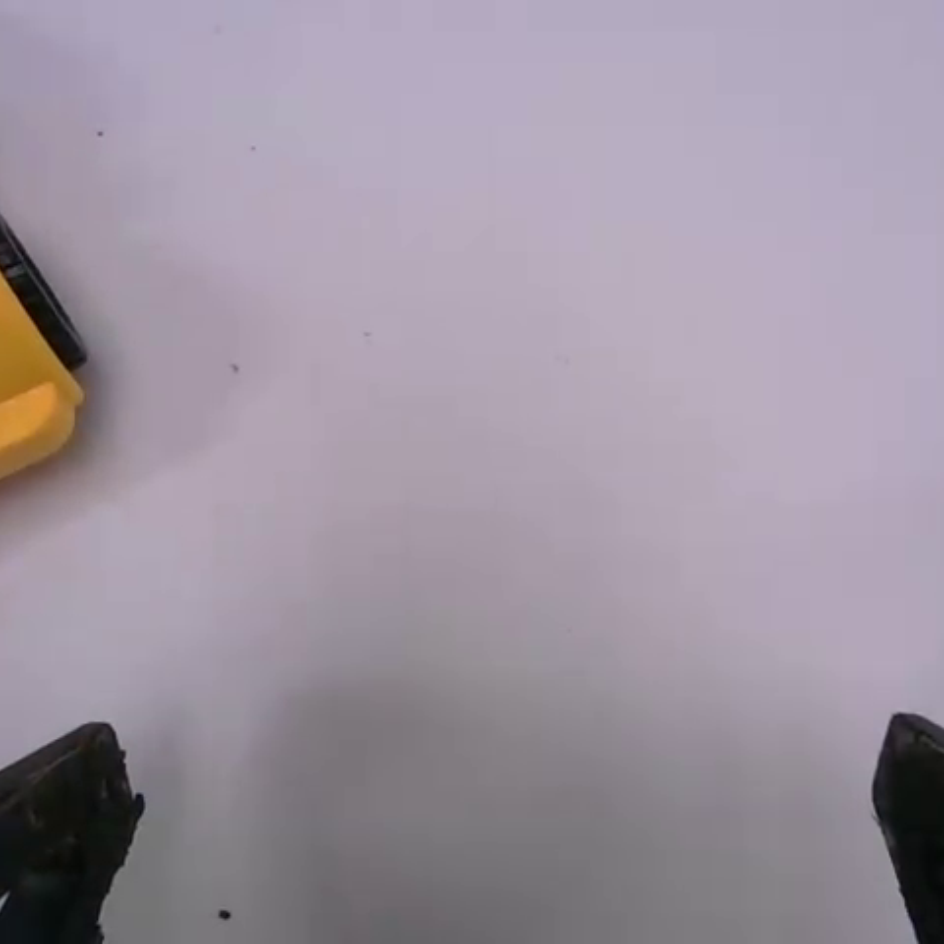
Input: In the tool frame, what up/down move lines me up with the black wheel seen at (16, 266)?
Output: up: 5.4 cm
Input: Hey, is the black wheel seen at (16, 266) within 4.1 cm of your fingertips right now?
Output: no
